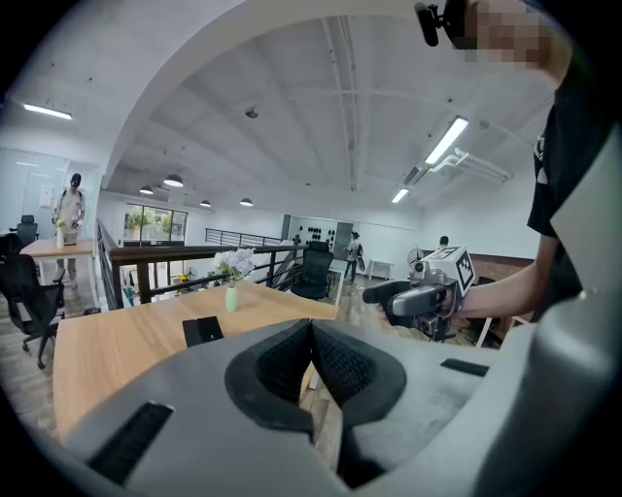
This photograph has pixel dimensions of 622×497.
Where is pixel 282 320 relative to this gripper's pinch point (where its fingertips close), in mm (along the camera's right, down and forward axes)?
(-143, 302, 562)

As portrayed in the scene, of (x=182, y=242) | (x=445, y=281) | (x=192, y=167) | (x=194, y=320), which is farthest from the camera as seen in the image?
(x=182, y=242)

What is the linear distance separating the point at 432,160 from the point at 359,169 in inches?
86.01

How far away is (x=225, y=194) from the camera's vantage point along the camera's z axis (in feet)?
21.492

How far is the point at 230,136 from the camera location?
3004 mm

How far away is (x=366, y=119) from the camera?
199.9cm

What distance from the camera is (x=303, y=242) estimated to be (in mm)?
6486

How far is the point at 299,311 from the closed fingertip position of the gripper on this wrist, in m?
0.758

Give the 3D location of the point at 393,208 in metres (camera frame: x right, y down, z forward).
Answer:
(3.169, -1.546, 5.059)

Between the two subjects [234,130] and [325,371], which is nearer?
[325,371]

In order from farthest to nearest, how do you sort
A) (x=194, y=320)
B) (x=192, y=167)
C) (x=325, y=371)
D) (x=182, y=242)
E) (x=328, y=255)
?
(x=182, y=242) → (x=192, y=167) → (x=328, y=255) → (x=194, y=320) → (x=325, y=371)

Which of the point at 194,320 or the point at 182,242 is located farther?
the point at 182,242

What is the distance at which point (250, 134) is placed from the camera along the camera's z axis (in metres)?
2.979

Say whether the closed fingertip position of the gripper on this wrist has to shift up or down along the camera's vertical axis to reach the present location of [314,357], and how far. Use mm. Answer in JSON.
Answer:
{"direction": "down", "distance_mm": 28}

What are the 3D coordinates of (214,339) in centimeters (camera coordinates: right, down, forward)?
(-29.7, 28.3, 36.7)

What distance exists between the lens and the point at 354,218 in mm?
5527

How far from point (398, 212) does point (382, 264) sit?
2.101m

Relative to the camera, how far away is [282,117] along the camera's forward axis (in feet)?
7.973

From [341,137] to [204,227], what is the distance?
24.720 ft

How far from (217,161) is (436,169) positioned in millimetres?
6136

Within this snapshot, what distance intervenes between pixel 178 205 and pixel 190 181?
1386 millimetres

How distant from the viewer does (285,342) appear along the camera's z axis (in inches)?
3.02

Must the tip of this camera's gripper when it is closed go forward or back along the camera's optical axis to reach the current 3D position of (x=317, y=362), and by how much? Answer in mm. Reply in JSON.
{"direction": "back", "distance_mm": 19}

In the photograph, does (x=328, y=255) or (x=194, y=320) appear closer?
(x=194, y=320)

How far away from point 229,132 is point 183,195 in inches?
173.00

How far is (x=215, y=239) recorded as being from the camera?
681.4cm

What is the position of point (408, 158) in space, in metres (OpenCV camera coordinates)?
(2.358, -2.156, 2.796)
